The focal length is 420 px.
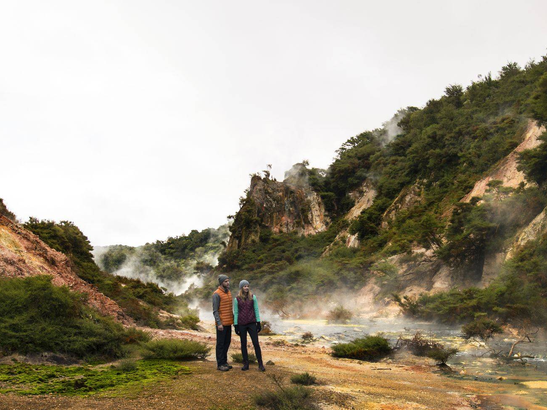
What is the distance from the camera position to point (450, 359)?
37.5ft

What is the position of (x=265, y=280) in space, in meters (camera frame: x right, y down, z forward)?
(-0.79, 8.06, 44.93)

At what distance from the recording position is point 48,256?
15.6 m

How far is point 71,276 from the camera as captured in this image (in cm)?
1565

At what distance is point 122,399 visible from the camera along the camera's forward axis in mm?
5488

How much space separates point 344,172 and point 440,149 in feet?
65.9

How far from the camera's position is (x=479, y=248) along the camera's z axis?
25631mm

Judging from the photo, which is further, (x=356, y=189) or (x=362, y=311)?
(x=356, y=189)

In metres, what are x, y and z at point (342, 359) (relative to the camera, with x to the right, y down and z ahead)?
(1.95, 4.33, 11.57)

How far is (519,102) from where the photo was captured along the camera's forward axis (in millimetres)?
35581

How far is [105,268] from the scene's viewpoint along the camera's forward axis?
74.4 meters

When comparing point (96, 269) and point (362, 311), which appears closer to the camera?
point (96, 269)

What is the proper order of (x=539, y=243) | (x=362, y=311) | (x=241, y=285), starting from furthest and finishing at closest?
(x=362, y=311), (x=539, y=243), (x=241, y=285)

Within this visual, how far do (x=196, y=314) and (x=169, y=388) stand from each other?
72.8ft

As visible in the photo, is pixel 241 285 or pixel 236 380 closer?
pixel 236 380

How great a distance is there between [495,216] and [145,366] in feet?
76.9

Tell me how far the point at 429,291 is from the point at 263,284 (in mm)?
21303

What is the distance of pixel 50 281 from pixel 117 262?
7095cm

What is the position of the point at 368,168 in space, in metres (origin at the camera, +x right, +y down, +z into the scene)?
(13.02, -4.93, 56.44)

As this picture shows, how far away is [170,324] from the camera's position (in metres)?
18.2

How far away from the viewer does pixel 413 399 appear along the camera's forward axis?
6.59 meters

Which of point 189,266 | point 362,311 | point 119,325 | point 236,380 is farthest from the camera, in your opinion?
point 189,266

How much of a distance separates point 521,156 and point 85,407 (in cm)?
2703
